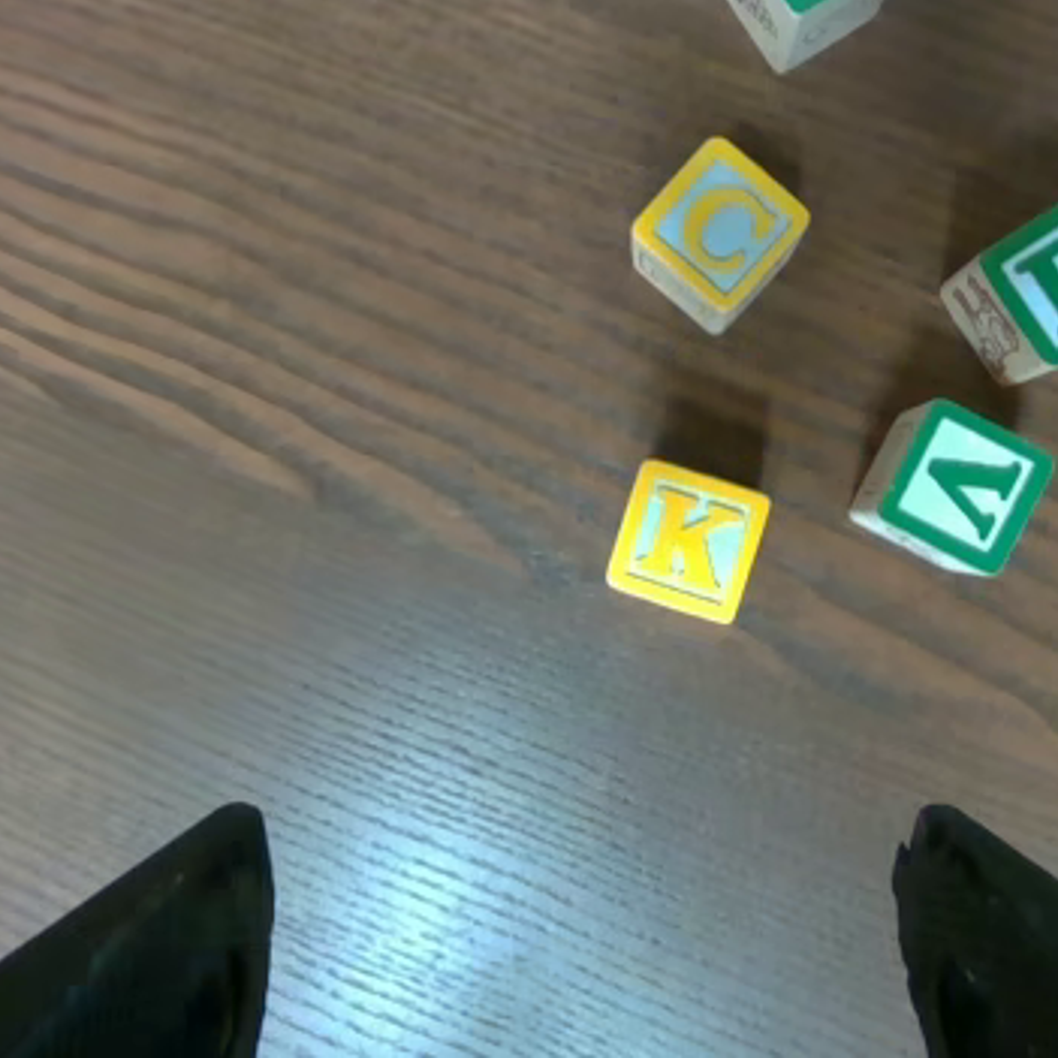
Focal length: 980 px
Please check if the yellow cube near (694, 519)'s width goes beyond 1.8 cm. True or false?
True.
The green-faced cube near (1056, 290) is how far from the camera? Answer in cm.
21.3 cm.
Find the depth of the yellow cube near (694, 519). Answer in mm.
218 mm.
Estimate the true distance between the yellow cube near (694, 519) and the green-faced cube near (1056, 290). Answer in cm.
9.4 cm.
